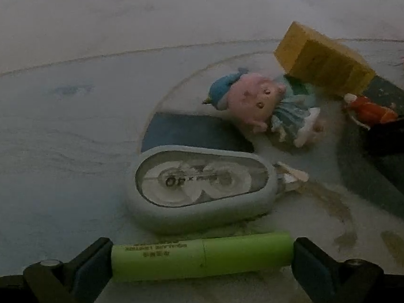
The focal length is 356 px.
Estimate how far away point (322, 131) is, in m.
0.224
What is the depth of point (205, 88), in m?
0.249
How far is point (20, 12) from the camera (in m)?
0.342
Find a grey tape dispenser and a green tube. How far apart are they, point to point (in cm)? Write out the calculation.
Grey tape dispenser: pixel (203, 189), depth ≈ 17.3 cm
Green tube: pixel (203, 260), depth ≈ 13.2 cm
Difference across the image ≈ 2.4 cm
Depth difference = 17.3 − 13.2 = 4.1 cm
Straight-line distance = √(difference across the image² + depth difference²) = √(2.4² + 4.1²) = 4.8 cm
